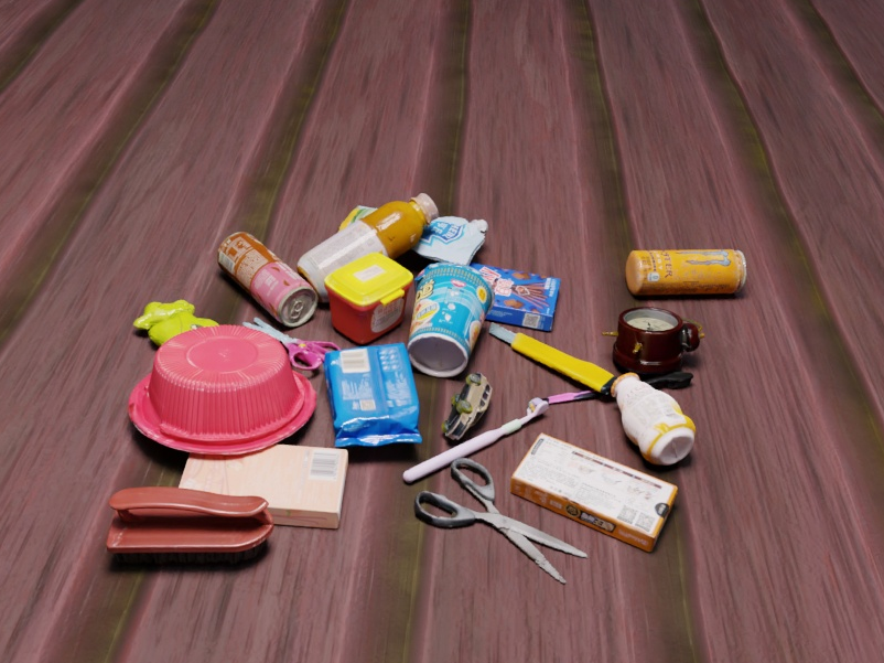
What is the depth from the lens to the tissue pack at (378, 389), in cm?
108.6
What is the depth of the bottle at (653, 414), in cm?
108.4
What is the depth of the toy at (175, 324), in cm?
117.3
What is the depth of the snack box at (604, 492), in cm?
101.9
